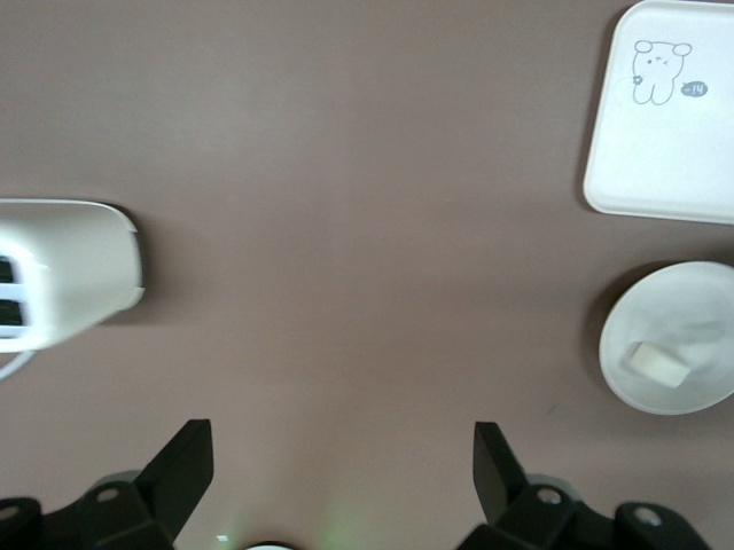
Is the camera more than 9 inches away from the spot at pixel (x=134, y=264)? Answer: Yes
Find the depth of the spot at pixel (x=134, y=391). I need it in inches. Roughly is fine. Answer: I'd say 24 inches.
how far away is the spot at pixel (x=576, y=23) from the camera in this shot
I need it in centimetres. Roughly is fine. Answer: 47 centimetres or so.
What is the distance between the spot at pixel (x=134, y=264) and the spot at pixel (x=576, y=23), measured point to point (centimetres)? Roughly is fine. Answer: Straight line: 57 centimetres.
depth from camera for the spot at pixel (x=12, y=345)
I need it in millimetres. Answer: That's 418 millimetres.
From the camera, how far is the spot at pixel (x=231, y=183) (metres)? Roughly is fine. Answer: Maybe 0.52 metres.
